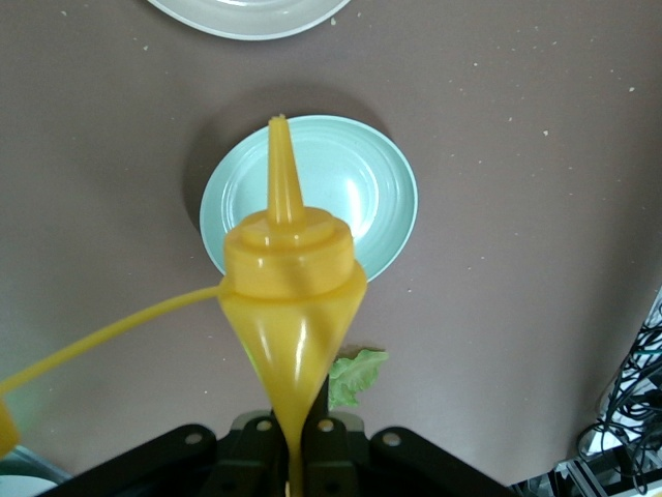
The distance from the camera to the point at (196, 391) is twenty inches.
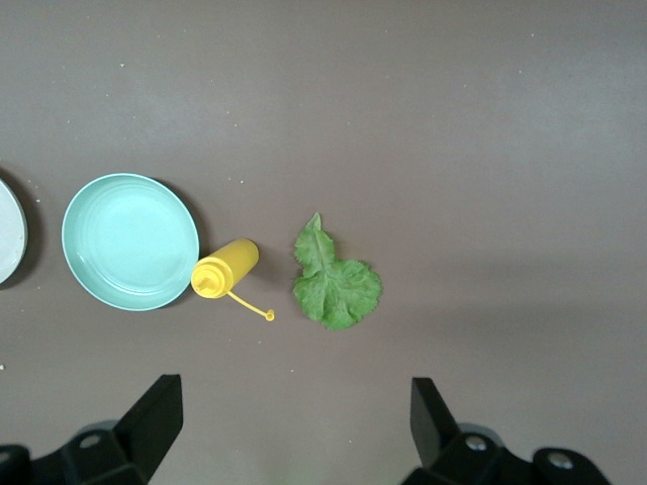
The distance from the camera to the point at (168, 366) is twenty-four inches.
